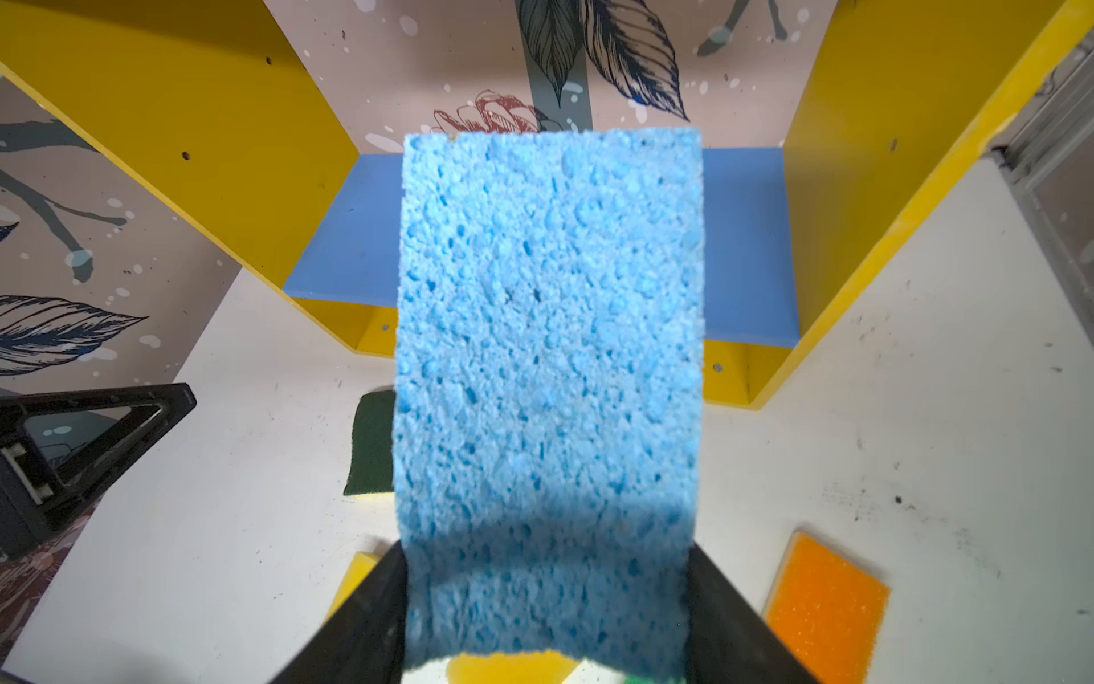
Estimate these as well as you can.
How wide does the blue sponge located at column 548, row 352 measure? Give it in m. Somewhere near 0.069 metres.
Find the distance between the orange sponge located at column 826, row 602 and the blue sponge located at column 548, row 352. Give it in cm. I get 37.3 centimetres.
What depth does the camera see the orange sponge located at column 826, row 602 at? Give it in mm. About 309 millimetres from the camera.
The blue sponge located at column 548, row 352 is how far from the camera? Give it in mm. Roughly 87 millimetres from the viewpoint.
